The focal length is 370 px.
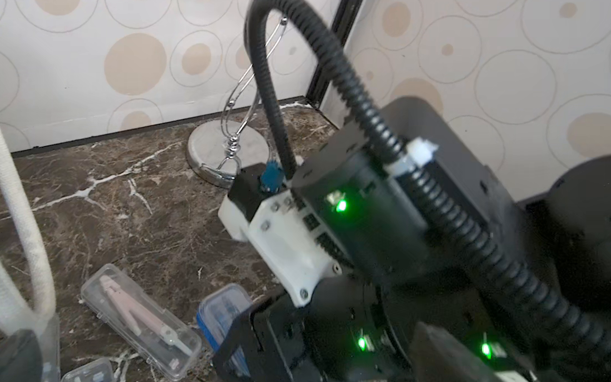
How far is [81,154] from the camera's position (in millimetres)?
504

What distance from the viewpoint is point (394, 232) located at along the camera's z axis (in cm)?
16.9

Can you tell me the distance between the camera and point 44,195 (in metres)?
0.439

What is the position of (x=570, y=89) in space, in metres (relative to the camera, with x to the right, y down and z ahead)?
(0.344, -0.134, 0.575)

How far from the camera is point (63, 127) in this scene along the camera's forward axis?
1.709 feet

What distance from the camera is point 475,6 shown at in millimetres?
617

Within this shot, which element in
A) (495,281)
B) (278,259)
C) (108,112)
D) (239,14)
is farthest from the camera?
(239,14)

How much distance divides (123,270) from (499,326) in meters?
0.380

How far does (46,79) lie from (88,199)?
0.587 ft

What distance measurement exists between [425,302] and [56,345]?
13.43 inches

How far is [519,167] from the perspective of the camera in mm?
648

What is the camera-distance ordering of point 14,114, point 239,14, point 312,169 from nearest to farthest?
point 312,169 → point 14,114 → point 239,14

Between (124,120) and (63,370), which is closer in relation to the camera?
(63,370)

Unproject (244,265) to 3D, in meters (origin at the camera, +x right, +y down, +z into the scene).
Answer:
(-0.082, 0.088, 0.489)

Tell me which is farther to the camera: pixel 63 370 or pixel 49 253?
pixel 49 253

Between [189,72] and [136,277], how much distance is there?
354mm

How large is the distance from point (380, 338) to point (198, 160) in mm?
418

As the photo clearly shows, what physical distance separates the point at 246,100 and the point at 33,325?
616 millimetres

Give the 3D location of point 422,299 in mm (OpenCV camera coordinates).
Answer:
(51, 45, 196)

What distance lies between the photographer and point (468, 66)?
65.0 centimetres

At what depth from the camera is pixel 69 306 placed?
0.373 m

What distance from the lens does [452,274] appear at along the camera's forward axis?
181 millimetres
